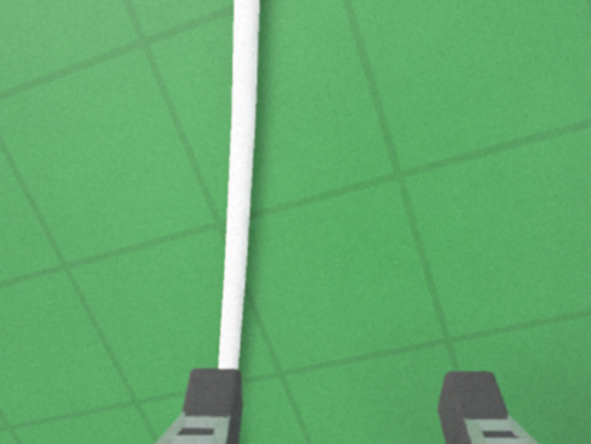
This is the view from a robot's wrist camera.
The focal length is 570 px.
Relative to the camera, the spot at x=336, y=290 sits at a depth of 167 mm.
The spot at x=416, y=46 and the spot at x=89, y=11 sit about 84 mm from each other.
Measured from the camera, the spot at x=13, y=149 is 167 mm away.
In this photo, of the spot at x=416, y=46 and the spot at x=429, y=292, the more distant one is the spot at x=429, y=292.
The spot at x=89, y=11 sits 148 mm from the camera.
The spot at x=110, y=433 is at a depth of 204 mm.
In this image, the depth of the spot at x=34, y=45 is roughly 154 mm.
